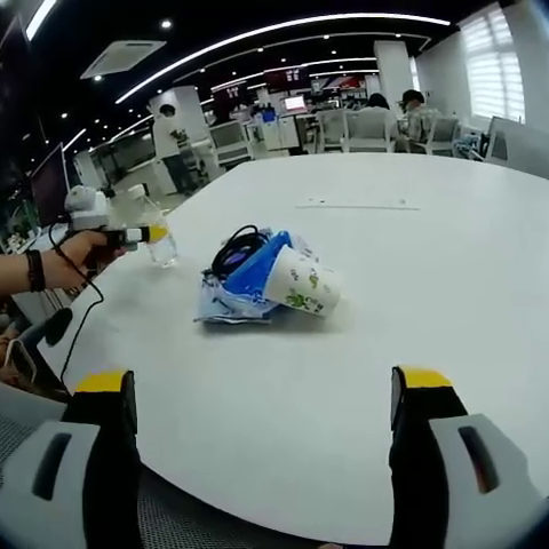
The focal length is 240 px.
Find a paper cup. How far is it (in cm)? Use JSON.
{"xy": [300, 285], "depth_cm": 25.5}
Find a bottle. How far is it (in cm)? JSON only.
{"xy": [162, 251], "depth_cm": 45.2}
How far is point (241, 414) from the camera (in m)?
0.21
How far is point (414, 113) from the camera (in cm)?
164.5
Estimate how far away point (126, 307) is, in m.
0.40
